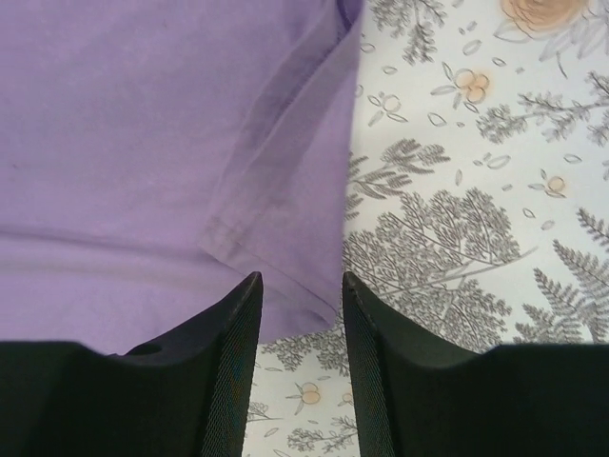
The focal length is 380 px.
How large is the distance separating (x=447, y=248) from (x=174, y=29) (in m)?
0.18

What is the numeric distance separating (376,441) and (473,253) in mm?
147

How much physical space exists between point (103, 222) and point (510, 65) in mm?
230

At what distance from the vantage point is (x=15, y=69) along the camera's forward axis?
196 mm

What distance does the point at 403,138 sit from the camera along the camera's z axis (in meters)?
0.19

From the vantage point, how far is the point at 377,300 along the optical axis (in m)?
0.11

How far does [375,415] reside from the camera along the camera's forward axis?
0.08 metres

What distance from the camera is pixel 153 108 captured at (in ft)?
0.64

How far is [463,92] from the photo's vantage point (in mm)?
183

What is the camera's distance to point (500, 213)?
19.5cm

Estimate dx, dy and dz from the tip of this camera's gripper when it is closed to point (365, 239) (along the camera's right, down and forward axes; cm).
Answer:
(3.4, -1.6, 5.4)

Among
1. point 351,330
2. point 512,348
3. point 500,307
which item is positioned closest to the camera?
point 512,348

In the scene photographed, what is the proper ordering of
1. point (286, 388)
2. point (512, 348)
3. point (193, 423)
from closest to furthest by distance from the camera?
point (512, 348) < point (193, 423) < point (286, 388)

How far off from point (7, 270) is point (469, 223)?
270 millimetres

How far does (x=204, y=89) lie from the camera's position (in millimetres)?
192

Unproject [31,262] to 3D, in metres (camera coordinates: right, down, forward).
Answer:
(-0.163, 0.018, 0.221)

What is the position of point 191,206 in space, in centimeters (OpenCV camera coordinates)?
(-6.2, -1.5, 20.6)

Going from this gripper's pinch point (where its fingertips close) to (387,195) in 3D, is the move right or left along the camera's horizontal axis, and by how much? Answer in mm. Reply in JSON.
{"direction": "right", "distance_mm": 45}

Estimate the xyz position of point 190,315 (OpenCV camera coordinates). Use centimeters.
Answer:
(-6.8, 4.9, 22.2)

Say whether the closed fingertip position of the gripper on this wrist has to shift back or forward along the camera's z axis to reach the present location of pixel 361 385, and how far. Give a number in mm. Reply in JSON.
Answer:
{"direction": "back", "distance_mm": 52}

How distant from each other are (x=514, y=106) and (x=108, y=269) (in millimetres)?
237

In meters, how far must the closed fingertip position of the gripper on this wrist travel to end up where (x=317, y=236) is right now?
0.06

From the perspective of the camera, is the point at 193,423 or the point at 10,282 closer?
the point at 193,423

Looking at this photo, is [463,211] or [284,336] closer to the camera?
[463,211]

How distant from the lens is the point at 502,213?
0.20 meters

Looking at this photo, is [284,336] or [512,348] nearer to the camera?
[512,348]

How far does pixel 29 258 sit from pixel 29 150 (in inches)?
2.51
